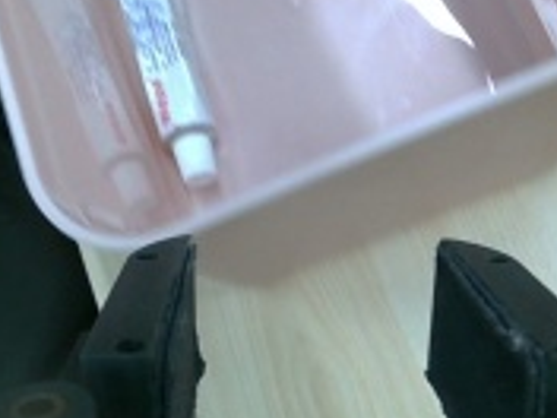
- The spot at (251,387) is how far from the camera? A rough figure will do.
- around 258 millimeters
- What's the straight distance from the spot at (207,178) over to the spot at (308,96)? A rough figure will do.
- around 53 millimeters
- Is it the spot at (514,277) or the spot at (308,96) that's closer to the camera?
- the spot at (514,277)
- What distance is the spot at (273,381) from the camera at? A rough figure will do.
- around 257 millimeters
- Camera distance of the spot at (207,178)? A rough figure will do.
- around 261 millimeters
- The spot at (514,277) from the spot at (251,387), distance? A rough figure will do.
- around 183 millimeters
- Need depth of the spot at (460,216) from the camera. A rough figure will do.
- around 257 millimeters
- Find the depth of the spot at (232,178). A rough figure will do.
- around 273 millimeters
